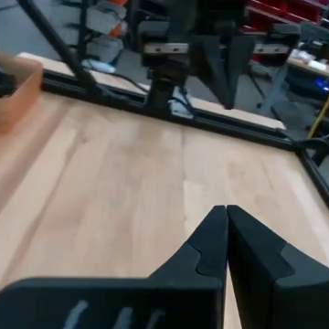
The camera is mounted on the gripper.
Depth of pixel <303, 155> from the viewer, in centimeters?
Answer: 67.9 centimeters.
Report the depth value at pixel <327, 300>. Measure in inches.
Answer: 1.4 inches.
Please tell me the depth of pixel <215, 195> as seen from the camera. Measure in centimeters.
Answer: 49.7 centimeters.
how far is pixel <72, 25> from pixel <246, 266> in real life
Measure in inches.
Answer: 106.3 inches.
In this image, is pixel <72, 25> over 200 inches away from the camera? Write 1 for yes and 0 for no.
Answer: 0
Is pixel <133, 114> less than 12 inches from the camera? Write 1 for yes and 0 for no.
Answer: 0
